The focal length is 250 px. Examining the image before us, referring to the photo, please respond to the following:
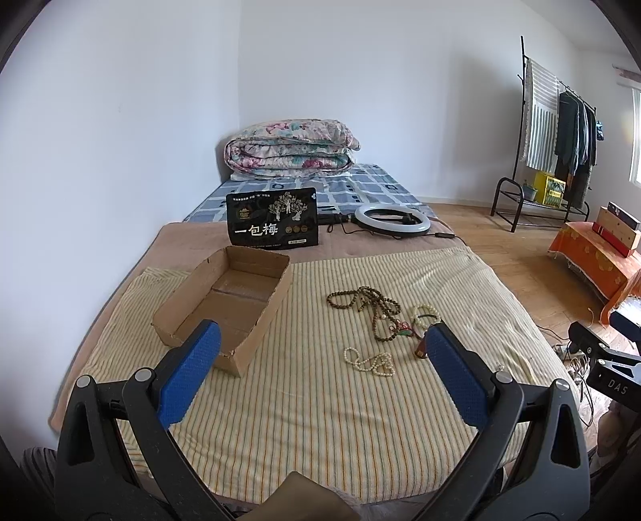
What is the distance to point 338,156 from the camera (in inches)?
50.89

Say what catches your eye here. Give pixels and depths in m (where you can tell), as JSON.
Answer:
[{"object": "cardboard box", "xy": [228, 301], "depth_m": 0.452}, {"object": "white pearl strand", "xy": [371, 363]}, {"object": "striped blanket", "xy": [321, 421], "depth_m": 0.267}, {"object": "brown bead necklace", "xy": [367, 303]}]

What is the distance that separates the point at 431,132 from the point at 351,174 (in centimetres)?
87.2

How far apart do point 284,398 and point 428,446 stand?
20.6cm

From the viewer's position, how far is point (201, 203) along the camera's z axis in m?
1.01

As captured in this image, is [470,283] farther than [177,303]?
Yes

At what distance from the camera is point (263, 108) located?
1.51 meters

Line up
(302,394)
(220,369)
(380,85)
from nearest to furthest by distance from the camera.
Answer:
(302,394) → (220,369) → (380,85)

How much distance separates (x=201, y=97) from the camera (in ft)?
2.94

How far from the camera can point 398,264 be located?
0.57m

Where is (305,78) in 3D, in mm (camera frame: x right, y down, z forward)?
(-109, -1220, 1419)

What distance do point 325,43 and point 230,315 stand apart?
5.969 feet

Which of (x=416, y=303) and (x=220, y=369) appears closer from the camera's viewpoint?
(x=220, y=369)

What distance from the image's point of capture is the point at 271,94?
1463 mm

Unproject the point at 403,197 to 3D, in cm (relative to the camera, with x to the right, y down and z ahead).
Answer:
(38.1, -25.6, 108.4)

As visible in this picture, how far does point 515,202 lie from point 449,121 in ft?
3.60

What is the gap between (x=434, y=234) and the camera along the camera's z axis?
72.1 cm

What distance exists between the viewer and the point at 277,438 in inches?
9.56
